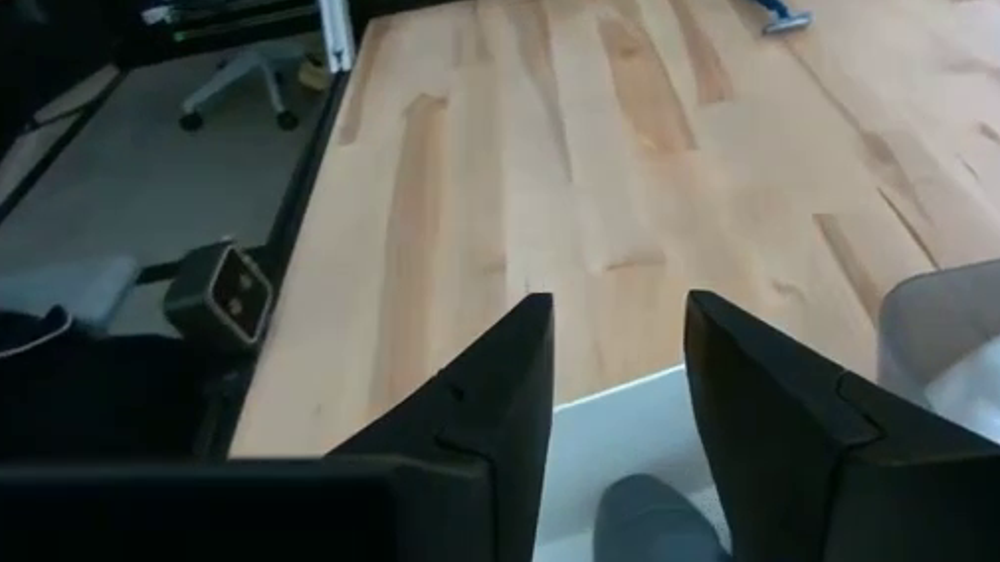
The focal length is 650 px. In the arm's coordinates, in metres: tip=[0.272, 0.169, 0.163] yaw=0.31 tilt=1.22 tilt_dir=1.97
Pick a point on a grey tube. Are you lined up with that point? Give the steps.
Grey tube: at (648, 529)
Where the gripper would land, going straight down: below the image
Gap right in the image ≈ -0.014 m
Gap up in the image ≈ 0.019 m
Image right, in the arm's axes = (cos(yaw), sin(yaw)) = (cos(0.31), sin(0.31)) = (0.952, 0.305)
Image up, in the arm's axes = (-sin(yaw), cos(yaw)) = (-0.305, 0.952)
Move = gap right × image right + gap up × image up = -0.014 × (0.952, 0.305) + 0.019 × (-0.305, 0.952) = (-0.019, 0.014) m
New position = tip + move = (0.272, 0.169) + (-0.019, 0.014) = (0.253, 0.183) m
Distance to move = √((-0.019)² + 0.014²) = 0.024 m
Lined up (within 0.02 m)? 0.024 ≥ 0.02, so no
